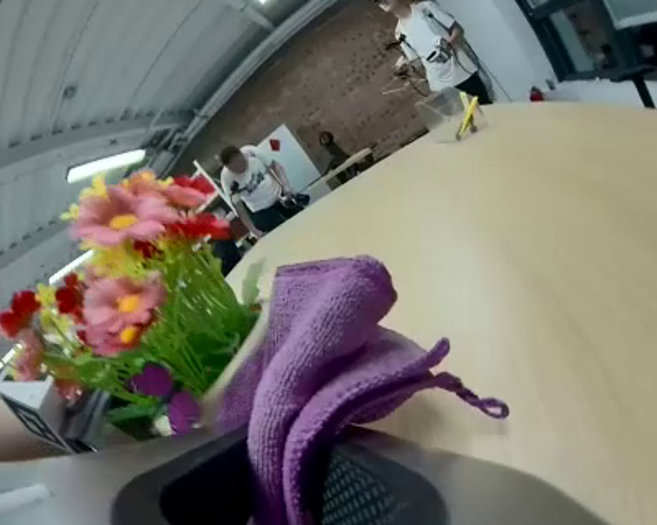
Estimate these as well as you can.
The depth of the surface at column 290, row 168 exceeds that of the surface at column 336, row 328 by 10.6 ft.
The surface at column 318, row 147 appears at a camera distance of 12.0 ft.
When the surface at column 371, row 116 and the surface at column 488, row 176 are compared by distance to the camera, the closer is the surface at column 488, row 176.
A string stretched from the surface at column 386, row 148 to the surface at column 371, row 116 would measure 1.6 ft.
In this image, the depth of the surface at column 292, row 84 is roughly 10.8 ft.
